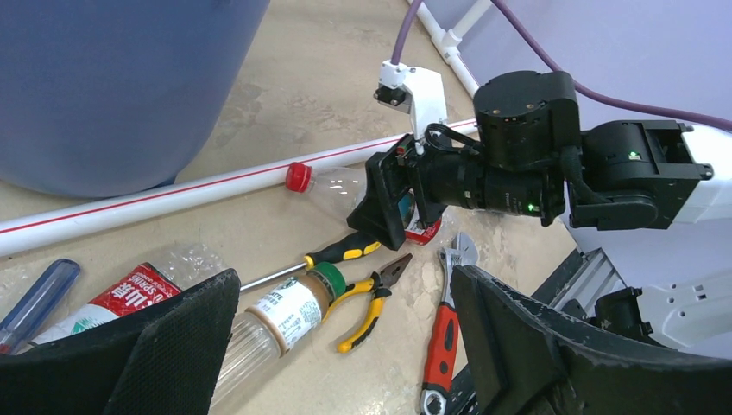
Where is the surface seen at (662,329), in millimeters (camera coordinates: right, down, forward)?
(344, 142, 434)

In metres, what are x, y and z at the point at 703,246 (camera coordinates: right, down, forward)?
(0.579, 0.065, 0.640)

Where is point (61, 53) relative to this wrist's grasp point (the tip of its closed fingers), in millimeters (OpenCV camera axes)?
(-135, -96, 22)

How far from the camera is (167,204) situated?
0.340 meters

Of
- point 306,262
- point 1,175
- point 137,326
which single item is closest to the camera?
point 137,326

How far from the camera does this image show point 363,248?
429 mm

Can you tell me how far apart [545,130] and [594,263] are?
58.8cm

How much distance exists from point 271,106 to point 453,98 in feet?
1.294

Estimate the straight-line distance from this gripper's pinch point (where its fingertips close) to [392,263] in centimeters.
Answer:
32.7

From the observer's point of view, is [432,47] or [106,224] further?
[432,47]

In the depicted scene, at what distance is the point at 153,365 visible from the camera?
0.081m

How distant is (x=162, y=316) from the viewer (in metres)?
0.089

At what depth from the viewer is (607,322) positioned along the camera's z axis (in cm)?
47.3

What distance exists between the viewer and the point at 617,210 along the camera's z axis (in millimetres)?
266

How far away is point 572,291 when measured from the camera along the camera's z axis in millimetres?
647

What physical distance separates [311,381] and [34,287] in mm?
235

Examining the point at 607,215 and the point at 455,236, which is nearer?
the point at 607,215

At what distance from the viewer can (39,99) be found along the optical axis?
0.194 metres

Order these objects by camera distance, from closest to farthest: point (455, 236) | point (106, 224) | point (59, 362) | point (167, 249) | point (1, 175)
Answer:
point (59, 362) < point (1, 175) < point (106, 224) < point (167, 249) < point (455, 236)

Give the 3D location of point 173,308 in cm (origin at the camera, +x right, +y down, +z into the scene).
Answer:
(-5.1, 2.5, 9.5)

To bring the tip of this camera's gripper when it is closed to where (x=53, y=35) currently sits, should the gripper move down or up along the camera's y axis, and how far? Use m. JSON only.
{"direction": "up", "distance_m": 0.100}

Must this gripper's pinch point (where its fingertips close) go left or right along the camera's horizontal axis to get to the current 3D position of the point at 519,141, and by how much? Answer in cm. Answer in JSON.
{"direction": "right", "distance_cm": 11.3}

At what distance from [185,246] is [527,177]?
0.301 meters

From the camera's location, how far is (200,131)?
0.300 m

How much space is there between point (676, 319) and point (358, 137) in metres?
0.457

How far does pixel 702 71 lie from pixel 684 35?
62 mm
